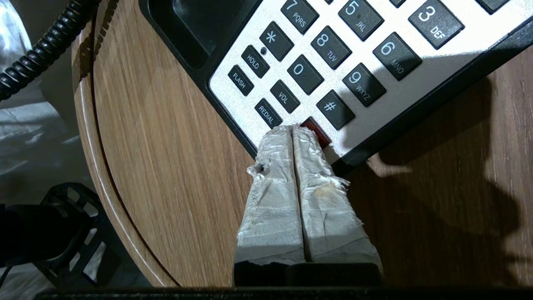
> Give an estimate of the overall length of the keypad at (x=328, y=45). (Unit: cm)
1.4 centimetres.
